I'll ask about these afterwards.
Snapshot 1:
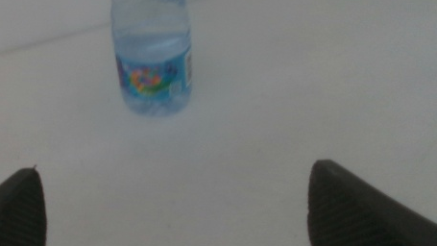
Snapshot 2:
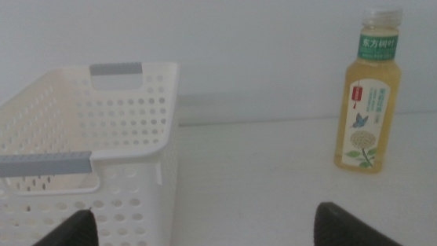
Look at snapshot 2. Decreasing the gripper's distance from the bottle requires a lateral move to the right.
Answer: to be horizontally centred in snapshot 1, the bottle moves right.
